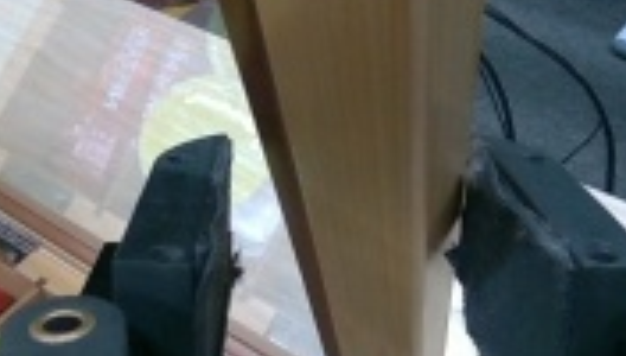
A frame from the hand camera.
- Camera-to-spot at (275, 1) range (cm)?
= 6.5
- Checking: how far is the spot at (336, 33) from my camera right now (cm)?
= 6.4
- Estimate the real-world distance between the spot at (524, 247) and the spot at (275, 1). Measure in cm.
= 3.7
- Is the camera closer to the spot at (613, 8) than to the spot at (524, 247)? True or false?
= False
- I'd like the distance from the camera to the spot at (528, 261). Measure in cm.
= 8.1
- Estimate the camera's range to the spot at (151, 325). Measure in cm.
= 7.3
